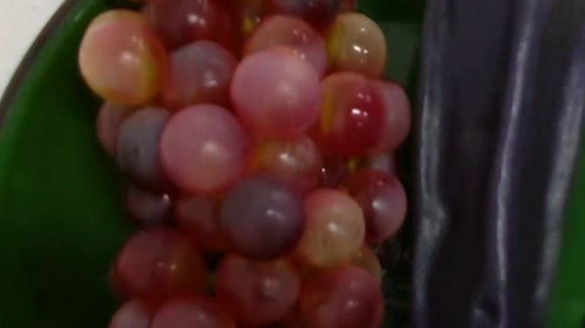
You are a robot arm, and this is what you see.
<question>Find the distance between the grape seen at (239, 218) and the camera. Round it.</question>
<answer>Approximately 17 centimetres</answer>
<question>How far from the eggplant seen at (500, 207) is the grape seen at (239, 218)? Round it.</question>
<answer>Approximately 6 centimetres</answer>
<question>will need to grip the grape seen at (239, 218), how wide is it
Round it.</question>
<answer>Approximately 2 centimetres</answer>
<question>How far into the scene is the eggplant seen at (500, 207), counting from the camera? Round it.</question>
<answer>Approximately 19 centimetres</answer>
